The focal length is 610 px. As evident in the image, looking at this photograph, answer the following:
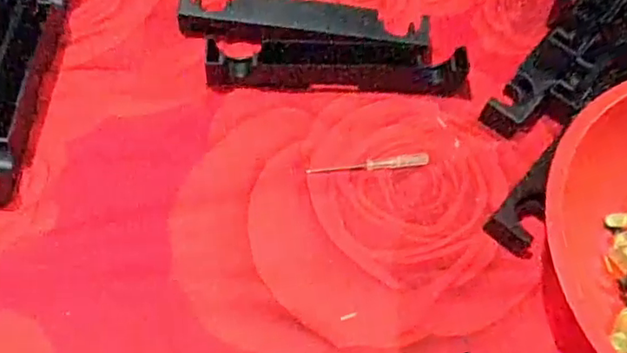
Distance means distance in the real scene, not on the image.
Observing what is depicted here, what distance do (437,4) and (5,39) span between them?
345mm

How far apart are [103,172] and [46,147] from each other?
0.047 metres

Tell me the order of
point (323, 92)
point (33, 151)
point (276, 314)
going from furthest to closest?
point (323, 92)
point (33, 151)
point (276, 314)

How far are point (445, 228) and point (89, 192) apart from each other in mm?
248

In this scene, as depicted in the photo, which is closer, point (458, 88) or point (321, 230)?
point (321, 230)

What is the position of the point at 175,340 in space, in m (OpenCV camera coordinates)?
(-0.086, 0.102, 0.376)

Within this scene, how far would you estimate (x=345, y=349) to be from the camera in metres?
0.379

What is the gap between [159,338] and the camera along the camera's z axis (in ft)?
1.233

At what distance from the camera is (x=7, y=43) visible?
0.437m

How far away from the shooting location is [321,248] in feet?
1.345

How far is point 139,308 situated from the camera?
384mm

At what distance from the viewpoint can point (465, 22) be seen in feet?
1.722

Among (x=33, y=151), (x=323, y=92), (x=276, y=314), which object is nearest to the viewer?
(x=276, y=314)

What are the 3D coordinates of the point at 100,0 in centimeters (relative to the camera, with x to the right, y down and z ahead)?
(-17.4, -14.4, 49.7)

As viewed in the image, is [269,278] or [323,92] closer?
[269,278]

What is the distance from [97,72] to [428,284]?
0.292m

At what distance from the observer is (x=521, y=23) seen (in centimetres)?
52.3

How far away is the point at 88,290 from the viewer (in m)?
0.386

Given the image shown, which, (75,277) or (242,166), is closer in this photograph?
(75,277)

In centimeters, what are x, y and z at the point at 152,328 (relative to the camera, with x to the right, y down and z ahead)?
(-10.1, 9.6, 37.9)

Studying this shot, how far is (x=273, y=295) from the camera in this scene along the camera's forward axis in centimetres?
39.1

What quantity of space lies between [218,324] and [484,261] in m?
0.183

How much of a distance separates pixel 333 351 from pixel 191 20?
0.916 ft
